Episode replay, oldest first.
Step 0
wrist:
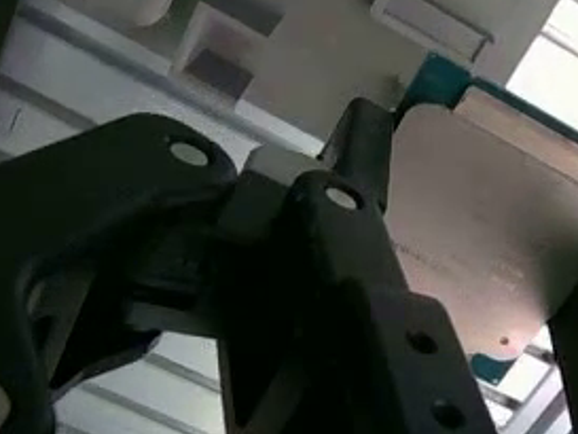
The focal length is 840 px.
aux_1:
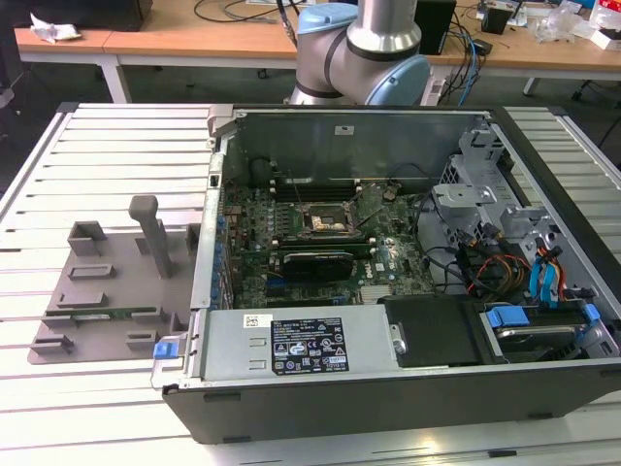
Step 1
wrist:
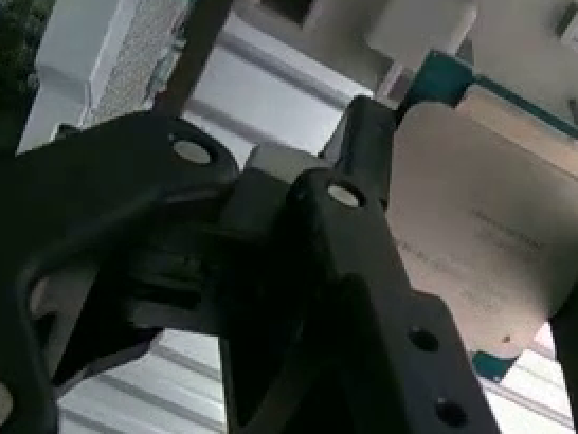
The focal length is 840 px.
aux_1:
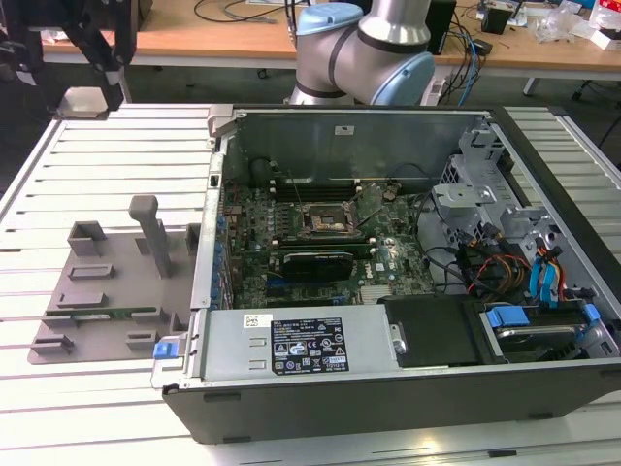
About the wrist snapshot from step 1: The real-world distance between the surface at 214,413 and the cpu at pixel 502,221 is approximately 433 millimeters.
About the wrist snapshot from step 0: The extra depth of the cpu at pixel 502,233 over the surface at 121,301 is 38 millimeters.
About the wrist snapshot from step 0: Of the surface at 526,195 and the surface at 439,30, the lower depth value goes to the surface at 526,195.
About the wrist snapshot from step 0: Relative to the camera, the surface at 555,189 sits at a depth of 137 millimeters.
